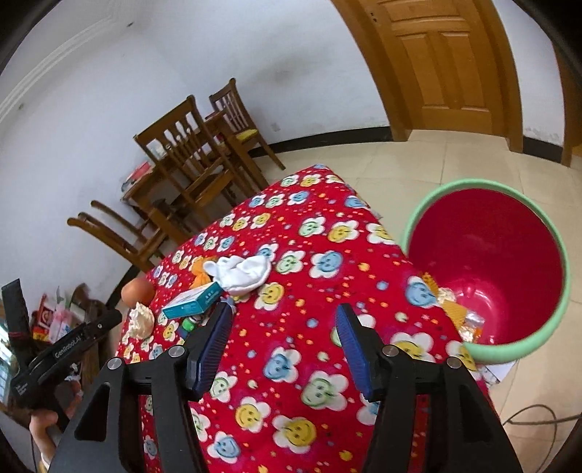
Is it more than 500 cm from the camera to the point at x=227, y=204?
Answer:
No
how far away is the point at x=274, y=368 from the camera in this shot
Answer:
19.1 cm
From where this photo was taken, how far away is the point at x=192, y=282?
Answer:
36.3 cm
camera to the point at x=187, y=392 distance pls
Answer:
6.0 cm
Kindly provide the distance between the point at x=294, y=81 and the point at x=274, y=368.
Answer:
189.0 cm
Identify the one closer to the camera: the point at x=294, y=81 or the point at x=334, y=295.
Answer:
The point at x=334, y=295
